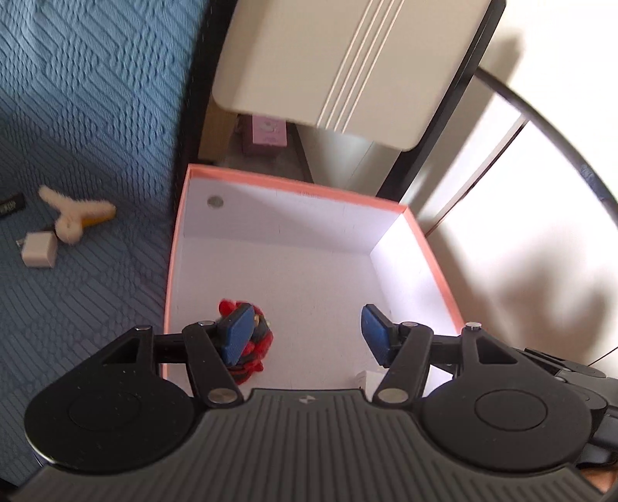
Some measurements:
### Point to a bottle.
This image doesn't seem to have a bottle in it.

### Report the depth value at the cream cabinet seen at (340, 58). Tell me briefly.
Roughly 268 mm.

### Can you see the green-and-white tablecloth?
No

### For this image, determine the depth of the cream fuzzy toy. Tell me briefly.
263 mm.

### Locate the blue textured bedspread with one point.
(77, 115)

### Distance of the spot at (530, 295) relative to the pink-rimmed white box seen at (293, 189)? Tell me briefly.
My estimate is 376 mm.

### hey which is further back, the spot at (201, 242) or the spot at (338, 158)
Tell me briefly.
The spot at (338, 158) is farther.

